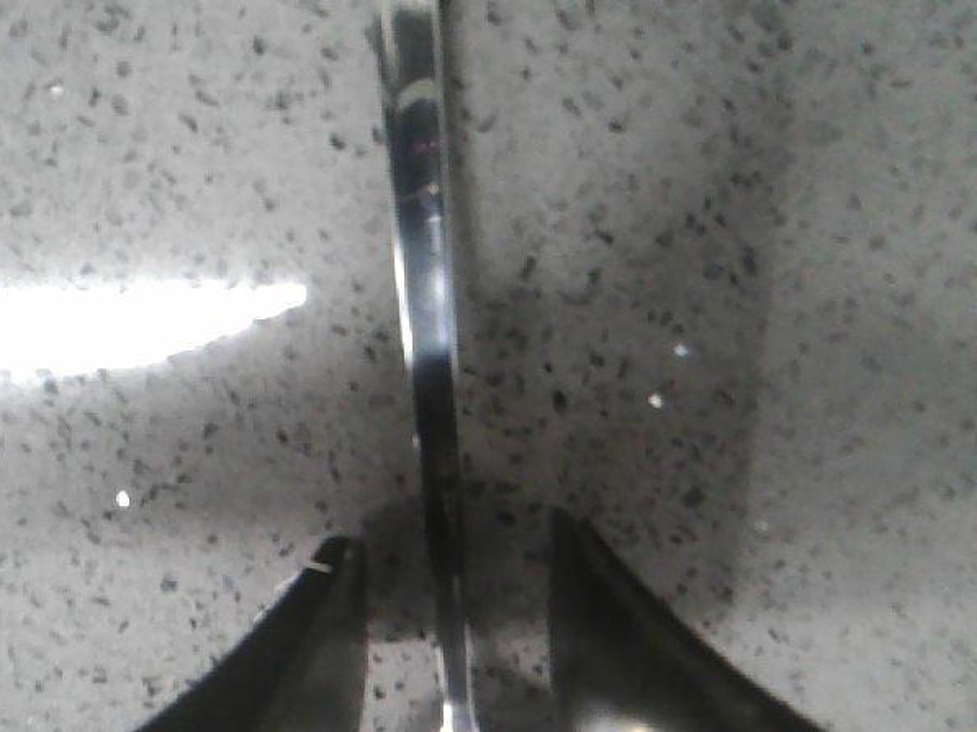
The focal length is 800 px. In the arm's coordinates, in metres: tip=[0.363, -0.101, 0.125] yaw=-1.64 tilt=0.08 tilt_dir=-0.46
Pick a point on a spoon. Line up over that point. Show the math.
Spoon: at (429, 379)
Going straight down, the gripper lands at: (465, 557)
Offset right in the picture ≈ -0.005 m
Offset up in the picture ≈ 0.030 m
Picture right, in the arm's axes = (cos(yaw), sin(yaw)) = (cos(-1.64), sin(-1.64)) = (-0.069, -0.998)
Picture up, in the arm's axes = (-sin(yaw), cos(yaw)) = (0.998, -0.069)
Move = offset right × picture right + offset up × picture up = -0.005 × (-0.069, -0.998) + 0.030 × (0.998, -0.069) = (0.030, 0.003) m
Target = tip + move = (0.363, -0.101) + (0.030, 0.003) = (0.393, -0.098) m
Length of the move = √(0.030² + 0.003²) = 0.030 m
Lined up before the move (within 0.02 m)? 0.030 ≥ 0.02, so no
